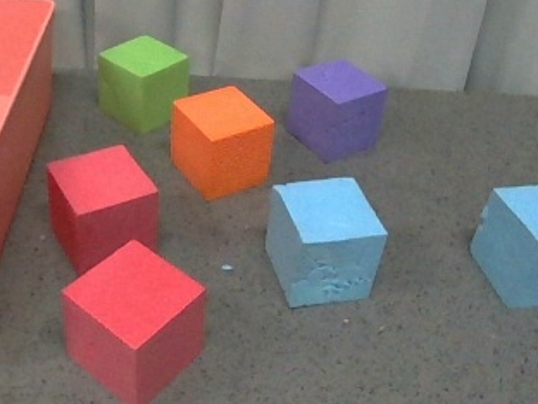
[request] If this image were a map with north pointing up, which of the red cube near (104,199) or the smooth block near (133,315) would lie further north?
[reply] the red cube
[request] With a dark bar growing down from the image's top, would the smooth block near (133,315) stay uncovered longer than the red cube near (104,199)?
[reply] yes
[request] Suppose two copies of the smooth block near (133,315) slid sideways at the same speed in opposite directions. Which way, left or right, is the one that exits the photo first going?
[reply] left
